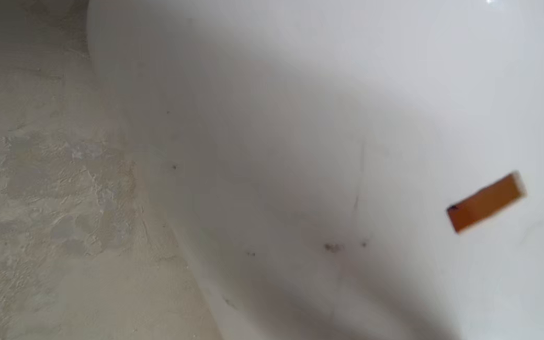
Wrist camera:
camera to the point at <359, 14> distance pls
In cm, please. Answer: ~7.9 centimeters
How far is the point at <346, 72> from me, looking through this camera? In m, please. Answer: ~0.080 meters
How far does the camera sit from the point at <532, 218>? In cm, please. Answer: ~8.0 centimeters
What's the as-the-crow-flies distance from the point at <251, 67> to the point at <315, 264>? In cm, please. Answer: ~4.9 centimeters
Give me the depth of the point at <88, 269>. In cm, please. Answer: ~26.2 centimeters
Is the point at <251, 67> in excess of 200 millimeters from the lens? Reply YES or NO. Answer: NO
